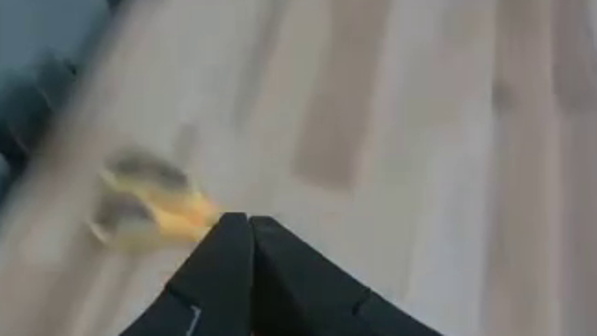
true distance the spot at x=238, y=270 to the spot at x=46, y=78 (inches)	15.7
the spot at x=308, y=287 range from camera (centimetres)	7.8
